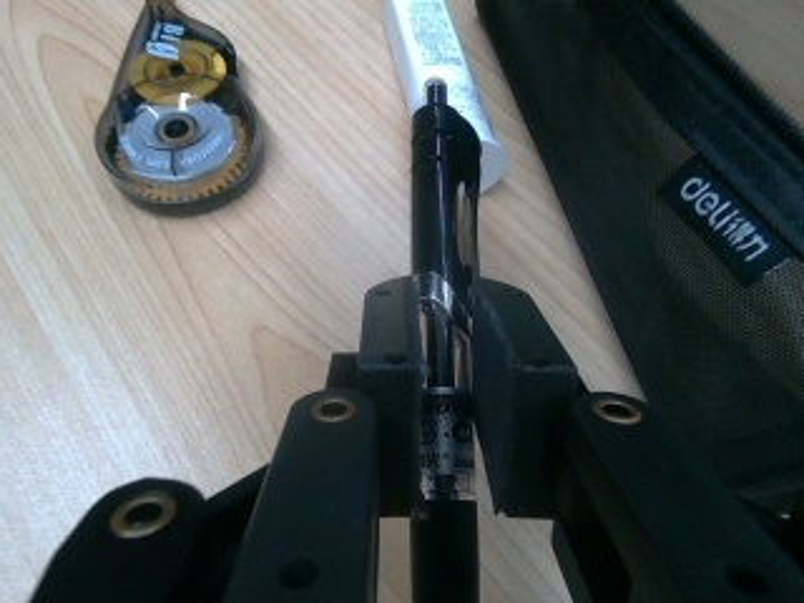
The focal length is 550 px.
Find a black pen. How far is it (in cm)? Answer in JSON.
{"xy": [443, 189], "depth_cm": 11.0}
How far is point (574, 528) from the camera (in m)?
0.073
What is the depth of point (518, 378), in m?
0.075
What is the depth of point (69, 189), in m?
0.171
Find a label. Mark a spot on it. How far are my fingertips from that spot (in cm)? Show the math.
Where the fingertips would meet: at (431, 332), depth ≈ 11.2 cm
Label: at (724, 227), depth ≈ 9.7 cm
Forward = object depth − fingertip depth = 9.7 − 11.2 = -1.5 cm
Right of the fingertips ≈ 5.2 cm
Down from the fingertips ≈ -2.0 cm
Distance = √(forward² + right² + down²) = √((-1.5)² + 5.2² + (-2.0)²) = 5.8 cm
